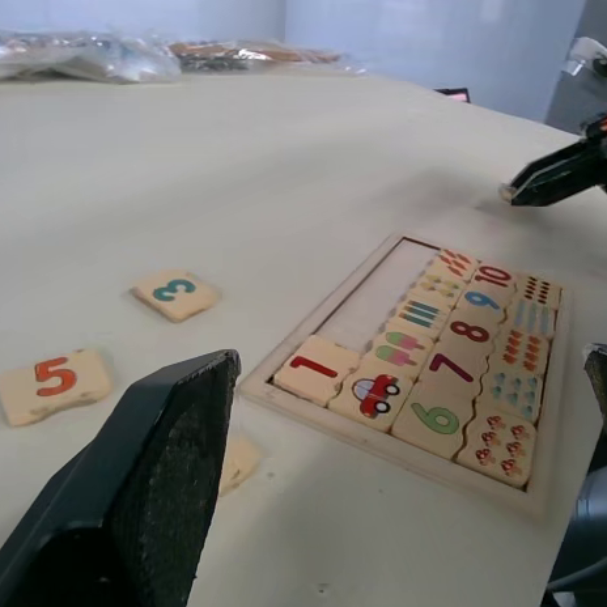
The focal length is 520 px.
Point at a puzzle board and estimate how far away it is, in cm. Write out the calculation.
Pixel: (431, 360)
Edge pixels: (308, 317), (559, 403)
Size in pixels = √((559 - 308)² + (403 - 317)²) = 265 px
Physical size ≈ 13.0 cm
Distance from the camera = focal length · physical size / size in pixels = 520 · 13.0 / 265 = 25.5 cm
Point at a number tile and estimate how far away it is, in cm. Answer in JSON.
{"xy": [72, 380], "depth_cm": 20.3}
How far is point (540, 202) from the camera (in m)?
0.435
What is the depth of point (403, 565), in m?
0.166
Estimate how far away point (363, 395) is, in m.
0.224
